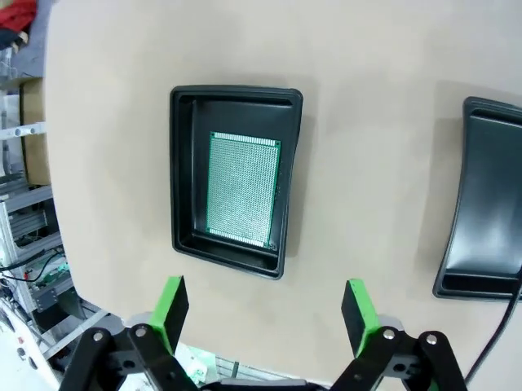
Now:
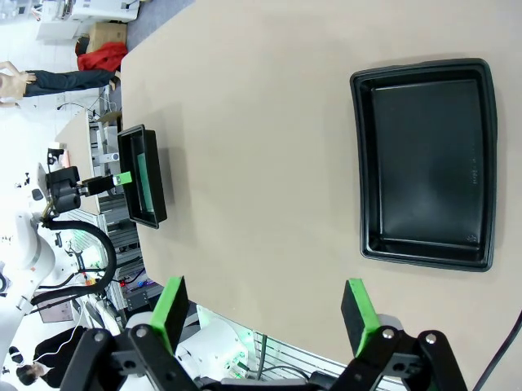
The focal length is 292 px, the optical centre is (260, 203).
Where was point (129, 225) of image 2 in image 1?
[29, 211]
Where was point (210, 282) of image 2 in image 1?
hidden
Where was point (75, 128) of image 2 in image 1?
out of view
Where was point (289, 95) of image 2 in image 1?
[355, 92]
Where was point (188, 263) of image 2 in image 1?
[147, 289]
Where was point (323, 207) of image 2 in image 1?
[381, 238]
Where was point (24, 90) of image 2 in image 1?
out of view
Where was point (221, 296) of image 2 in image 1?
[202, 330]
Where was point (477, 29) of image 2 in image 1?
out of view
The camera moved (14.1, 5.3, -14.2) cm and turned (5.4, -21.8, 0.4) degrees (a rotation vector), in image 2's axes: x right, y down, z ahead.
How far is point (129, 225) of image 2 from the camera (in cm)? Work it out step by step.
In image 1: (29, 211)
Lens distortion: too large to triangulate
Depth by eye ≈ 218.9 cm
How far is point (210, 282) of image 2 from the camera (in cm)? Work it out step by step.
In image 1: hidden, so can't triangulate
Depth by eye ≈ 54.5 cm
